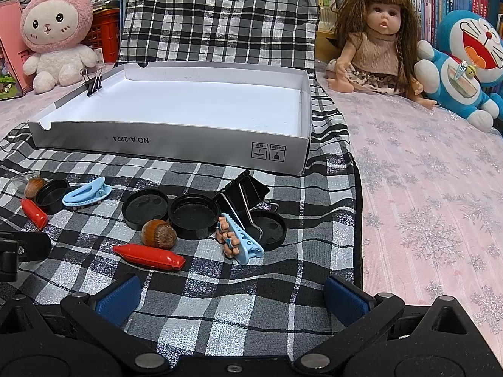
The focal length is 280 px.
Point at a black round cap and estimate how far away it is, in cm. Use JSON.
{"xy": [146, 205], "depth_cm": 19.4}
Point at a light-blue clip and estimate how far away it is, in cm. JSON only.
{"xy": [91, 193], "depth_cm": 18.9}
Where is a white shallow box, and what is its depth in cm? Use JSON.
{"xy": [247, 116], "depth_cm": 30.5}
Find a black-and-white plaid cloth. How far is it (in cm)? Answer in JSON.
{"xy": [217, 306], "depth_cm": 13.8}
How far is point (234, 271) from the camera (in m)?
0.162
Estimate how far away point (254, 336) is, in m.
0.129
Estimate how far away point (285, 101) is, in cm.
34.6
